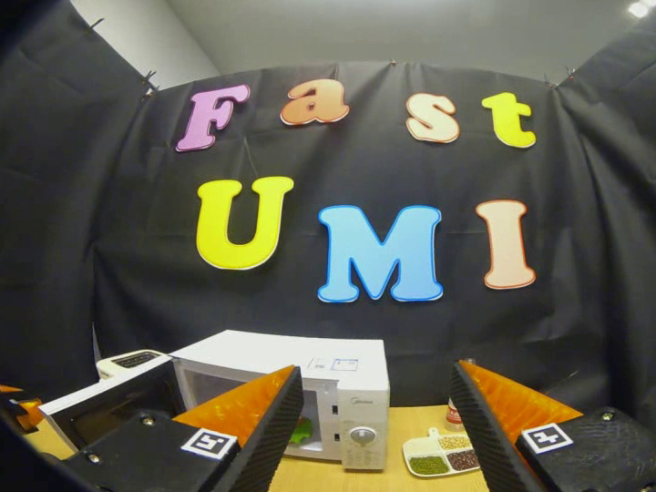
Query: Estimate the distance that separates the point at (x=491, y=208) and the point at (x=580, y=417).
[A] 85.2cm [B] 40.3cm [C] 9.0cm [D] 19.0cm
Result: A
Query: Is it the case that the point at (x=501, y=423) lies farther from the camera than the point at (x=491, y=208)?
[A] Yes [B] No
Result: B
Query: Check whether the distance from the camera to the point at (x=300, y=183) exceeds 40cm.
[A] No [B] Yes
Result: B
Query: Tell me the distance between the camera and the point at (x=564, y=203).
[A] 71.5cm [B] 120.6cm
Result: A
